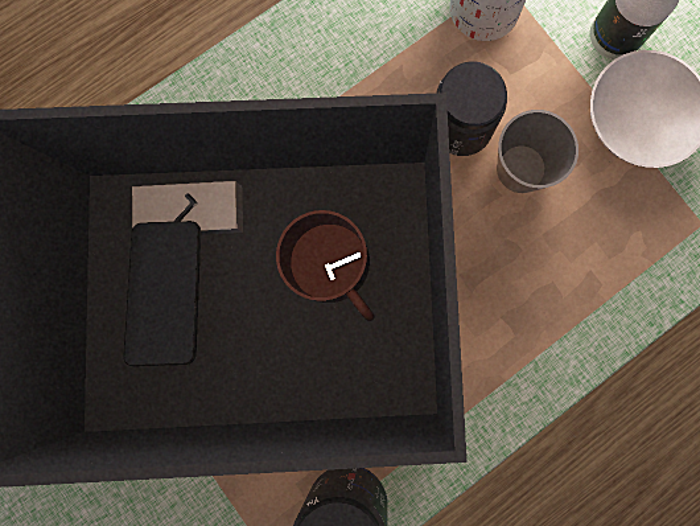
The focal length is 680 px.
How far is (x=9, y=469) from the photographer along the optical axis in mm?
581

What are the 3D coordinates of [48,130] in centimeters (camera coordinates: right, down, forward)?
(-26.4, -11.7, 61.9)

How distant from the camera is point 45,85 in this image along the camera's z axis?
1.583 m

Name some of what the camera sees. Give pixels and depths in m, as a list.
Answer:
- bottle [637,7]: 0.665 m
- phone [163,294]: 0.731 m
- cup [535,151]: 0.772 m

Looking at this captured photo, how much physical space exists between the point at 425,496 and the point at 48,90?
1.294 metres

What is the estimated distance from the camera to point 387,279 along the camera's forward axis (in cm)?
77.2

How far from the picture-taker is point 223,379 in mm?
774

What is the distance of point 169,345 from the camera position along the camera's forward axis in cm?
72.1

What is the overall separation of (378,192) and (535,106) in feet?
0.695

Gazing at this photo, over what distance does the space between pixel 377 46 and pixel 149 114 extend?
325 mm

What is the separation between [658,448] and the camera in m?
1.431

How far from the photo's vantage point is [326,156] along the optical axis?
2.428 ft

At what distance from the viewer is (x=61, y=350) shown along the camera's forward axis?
73.0 centimetres

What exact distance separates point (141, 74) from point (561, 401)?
122.7 centimetres

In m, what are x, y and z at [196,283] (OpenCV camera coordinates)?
(-0.159, 0.020, 0.731)
